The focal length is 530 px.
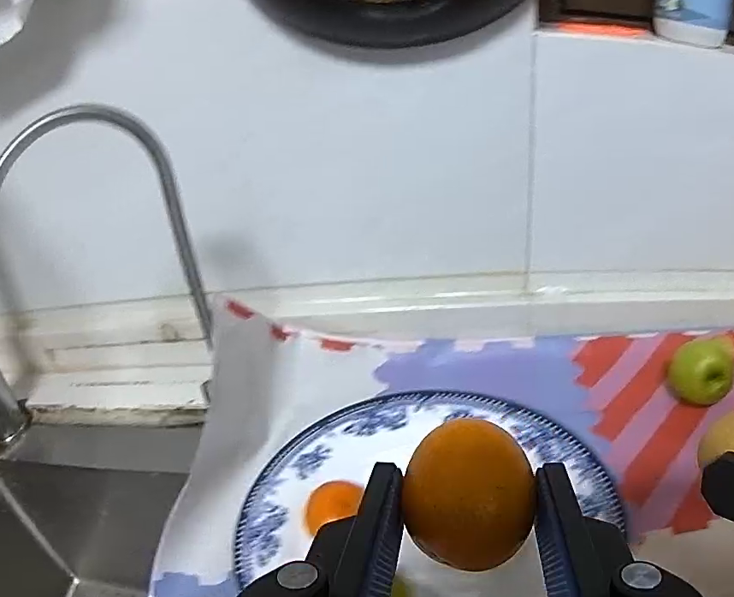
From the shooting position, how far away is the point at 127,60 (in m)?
0.340

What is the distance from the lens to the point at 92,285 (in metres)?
0.442

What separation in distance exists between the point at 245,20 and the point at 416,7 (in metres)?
0.121

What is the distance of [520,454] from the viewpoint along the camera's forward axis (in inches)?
4.37

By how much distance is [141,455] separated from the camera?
0.383m

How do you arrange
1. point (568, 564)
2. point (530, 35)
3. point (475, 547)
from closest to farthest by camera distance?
point (568, 564) < point (475, 547) < point (530, 35)

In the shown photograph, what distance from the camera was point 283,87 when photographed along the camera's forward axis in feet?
1.132

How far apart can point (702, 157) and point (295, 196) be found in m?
0.308

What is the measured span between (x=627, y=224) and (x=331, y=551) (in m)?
0.361

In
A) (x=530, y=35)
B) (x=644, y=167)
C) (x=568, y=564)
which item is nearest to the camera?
(x=568, y=564)

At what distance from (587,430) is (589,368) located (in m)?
0.068

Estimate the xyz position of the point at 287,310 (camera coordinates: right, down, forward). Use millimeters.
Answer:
(-64, 9, 423)

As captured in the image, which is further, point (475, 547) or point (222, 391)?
point (222, 391)

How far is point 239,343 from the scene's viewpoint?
0.345 m

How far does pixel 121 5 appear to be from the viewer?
31.8cm

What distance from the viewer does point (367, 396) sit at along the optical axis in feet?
1.274

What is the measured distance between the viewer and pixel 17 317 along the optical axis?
469mm

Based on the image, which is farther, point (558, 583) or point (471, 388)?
point (471, 388)

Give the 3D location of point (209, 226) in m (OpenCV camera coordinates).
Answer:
(-0.126, -0.057, 0.403)

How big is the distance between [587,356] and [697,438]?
0.114 meters

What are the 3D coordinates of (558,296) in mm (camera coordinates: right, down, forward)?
(150, -3, 396)

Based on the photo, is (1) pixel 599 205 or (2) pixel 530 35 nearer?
(2) pixel 530 35

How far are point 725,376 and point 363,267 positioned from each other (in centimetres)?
28.2
